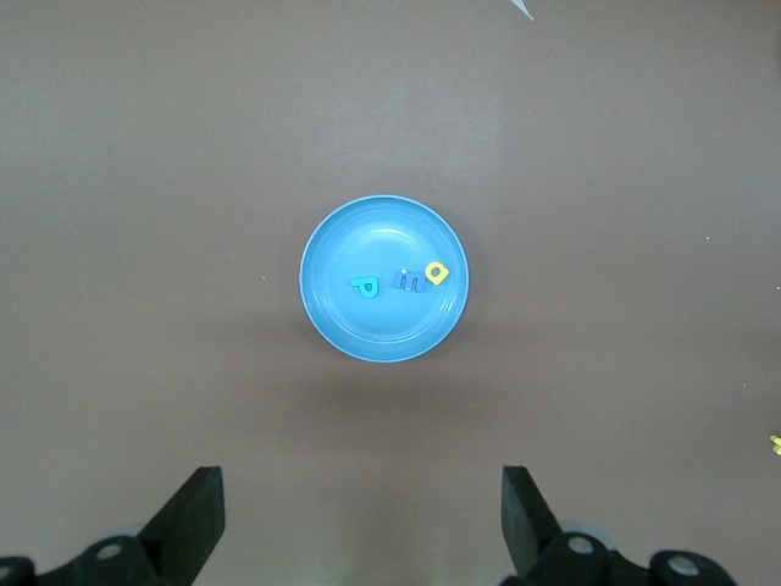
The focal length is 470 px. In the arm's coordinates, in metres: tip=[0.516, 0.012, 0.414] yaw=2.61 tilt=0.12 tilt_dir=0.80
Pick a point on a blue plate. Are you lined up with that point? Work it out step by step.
Blue plate: pixel (383, 263)
Going straight down, the gripper lands at: (395, 280)
Offset right in the image ≈ -0.014 m
Offset up in the image ≈ 0.021 m
Image right, in the arm's axes = (cos(yaw), sin(yaw)) = (cos(2.61), sin(2.61)) = (-0.862, 0.507)
Image up, in the arm's axes = (-sin(yaw), cos(yaw)) = (-0.507, -0.862)
Move = offset right × image right + offset up × image up = -0.014 × (-0.862, 0.507) + 0.021 × (-0.507, -0.862) = (0.001, -0.025) m
Goal = tip + move = (0.516, 0.012) + (0.001, -0.025) = (0.517, -0.013) m
Distance to move = √(0.001² + (-0.025)²) = 0.025 m
Lined up (within 0.02 m)? 0.025 ≥ 0.02, so no
